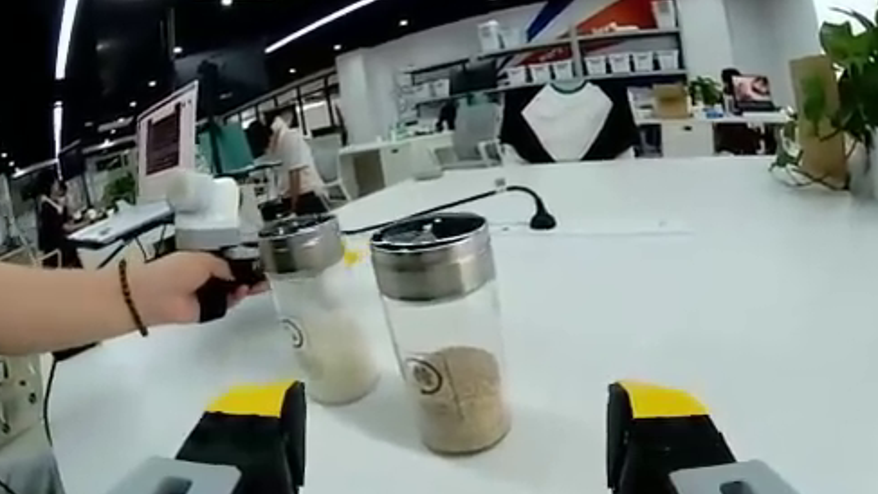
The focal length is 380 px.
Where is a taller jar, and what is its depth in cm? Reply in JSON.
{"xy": [433, 262], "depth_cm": 14.6}
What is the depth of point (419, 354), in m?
0.16
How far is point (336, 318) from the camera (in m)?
0.21
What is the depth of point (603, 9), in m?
4.37
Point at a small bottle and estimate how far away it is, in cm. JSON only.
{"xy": [301, 247], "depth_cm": 20.2}
